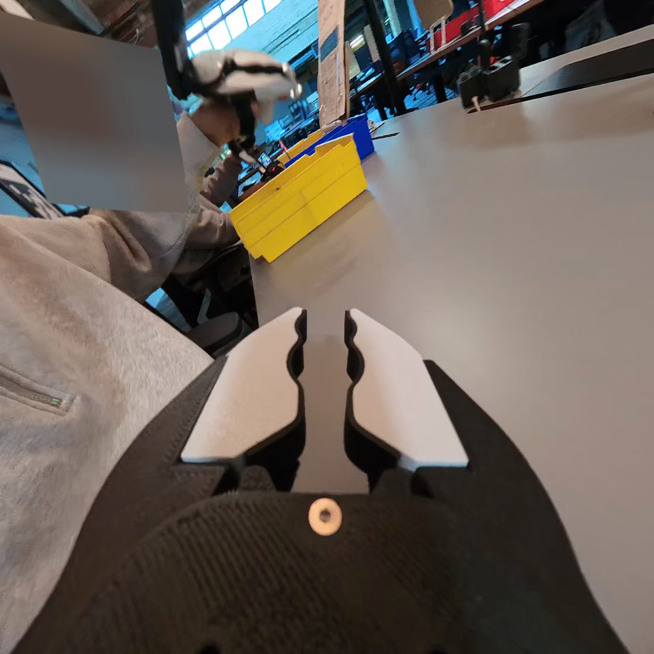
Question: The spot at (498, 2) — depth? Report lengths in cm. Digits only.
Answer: 175.3

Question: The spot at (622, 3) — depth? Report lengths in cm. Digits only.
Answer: 132.8

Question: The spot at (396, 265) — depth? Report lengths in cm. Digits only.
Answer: 32.7

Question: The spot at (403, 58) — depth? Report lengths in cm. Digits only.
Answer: 403.4

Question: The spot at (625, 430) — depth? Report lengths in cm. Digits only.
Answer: 12.9

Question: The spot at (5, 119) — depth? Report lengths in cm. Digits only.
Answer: 338.0

